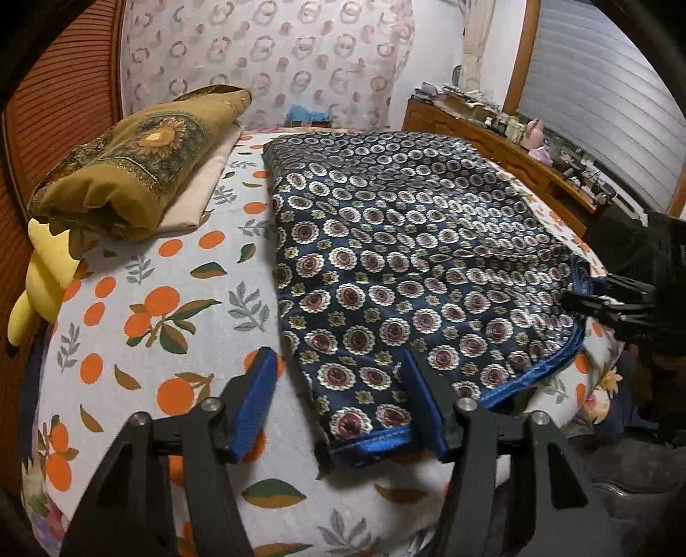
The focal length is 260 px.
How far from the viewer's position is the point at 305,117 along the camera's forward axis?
1692mm

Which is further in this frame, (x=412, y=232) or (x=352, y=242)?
(x=412, y=232)

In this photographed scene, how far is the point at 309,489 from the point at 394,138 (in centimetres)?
35.9

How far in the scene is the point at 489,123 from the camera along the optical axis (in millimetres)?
1400

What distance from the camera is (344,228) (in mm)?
171

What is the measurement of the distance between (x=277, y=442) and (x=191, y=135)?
0.24 m

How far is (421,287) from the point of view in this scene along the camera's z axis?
156mm

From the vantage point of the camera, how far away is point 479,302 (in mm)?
150

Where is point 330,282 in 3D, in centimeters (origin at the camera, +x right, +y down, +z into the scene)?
(-0.6, -0.1, 14.5)

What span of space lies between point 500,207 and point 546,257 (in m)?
0.08

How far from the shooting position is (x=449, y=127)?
1548 millimetres

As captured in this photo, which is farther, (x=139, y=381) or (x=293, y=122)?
(x=293, y=122)

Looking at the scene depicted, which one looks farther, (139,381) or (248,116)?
(248,116)

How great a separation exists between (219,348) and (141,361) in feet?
0.16

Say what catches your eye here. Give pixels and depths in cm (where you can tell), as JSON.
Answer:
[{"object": "cream pillow", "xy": [142, 172], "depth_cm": 13.5}, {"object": "yellow plush", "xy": [41, 274]}]

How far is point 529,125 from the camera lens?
1.11 meters

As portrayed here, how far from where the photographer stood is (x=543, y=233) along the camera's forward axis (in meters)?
0.22

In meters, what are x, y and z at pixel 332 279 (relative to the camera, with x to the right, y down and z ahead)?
(-0.004, -0.003, 0.146)
